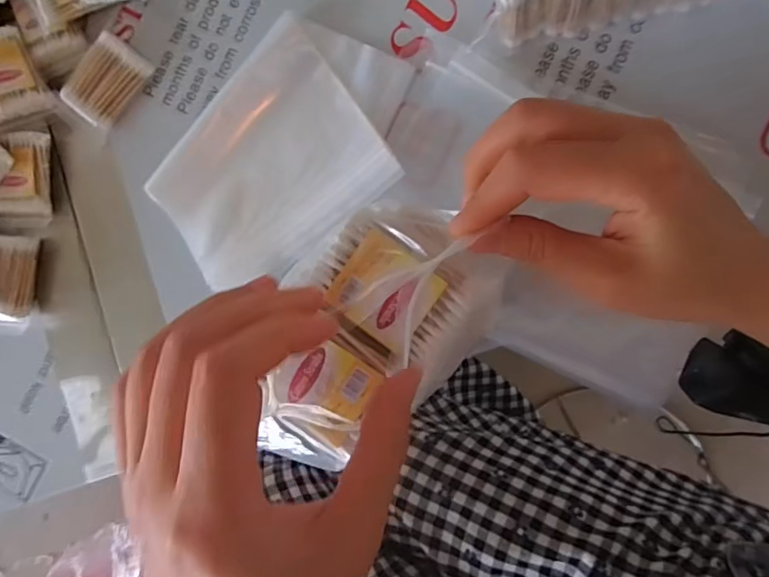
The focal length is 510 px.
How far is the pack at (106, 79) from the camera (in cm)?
45.9
